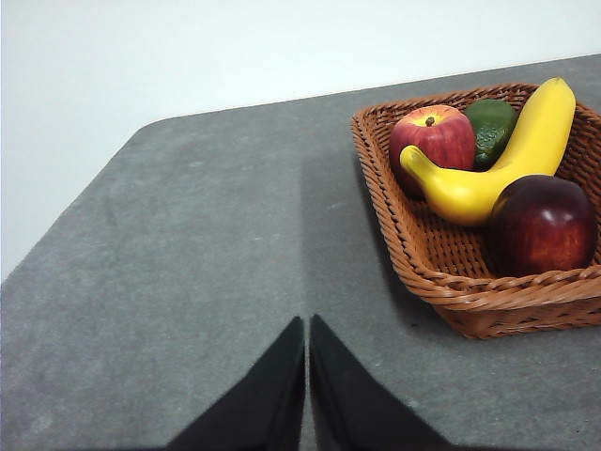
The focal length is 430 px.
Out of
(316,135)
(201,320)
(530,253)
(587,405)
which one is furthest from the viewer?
(316,135)

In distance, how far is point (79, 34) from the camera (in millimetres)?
633

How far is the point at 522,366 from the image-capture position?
0.766ft

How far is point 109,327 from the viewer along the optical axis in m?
0.30

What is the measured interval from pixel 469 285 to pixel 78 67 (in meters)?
0.68

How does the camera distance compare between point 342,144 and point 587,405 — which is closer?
point 587,405

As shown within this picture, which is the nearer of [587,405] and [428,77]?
[587,405]

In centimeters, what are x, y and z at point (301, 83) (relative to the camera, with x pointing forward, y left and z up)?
(68.0, 0.9, 22.8)

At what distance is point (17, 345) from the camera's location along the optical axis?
0.30m

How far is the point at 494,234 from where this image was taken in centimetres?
26.6

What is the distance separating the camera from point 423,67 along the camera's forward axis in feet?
2.22

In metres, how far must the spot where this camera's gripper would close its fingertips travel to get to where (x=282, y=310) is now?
0.17

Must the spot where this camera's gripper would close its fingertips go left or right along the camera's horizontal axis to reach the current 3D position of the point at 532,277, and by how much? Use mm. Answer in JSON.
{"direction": "right", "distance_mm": 105}

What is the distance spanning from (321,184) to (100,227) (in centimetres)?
22.7

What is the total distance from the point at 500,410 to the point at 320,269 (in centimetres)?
15.3

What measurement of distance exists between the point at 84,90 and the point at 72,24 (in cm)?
9.5

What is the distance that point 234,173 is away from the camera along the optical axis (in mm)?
494

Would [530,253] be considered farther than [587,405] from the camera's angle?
Yes

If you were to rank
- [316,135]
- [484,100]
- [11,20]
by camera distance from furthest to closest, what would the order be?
[11,20] → [316,135] → [484,100]

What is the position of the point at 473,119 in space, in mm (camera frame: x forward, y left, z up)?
(372, -144, 92)

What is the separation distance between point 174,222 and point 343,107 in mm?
336

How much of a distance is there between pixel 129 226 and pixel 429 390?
12.64 inches

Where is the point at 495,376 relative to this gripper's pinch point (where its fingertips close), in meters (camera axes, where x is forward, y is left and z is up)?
(0.108, -0.100, -0.051)

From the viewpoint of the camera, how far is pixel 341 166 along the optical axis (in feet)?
1.54

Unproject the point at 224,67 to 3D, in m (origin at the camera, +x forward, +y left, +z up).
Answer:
(0.662, 0.128, 0.246)

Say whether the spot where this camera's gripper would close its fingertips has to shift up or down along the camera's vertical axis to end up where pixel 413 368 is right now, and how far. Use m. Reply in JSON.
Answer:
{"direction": "down", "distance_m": 0.051}

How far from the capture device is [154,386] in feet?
0.84
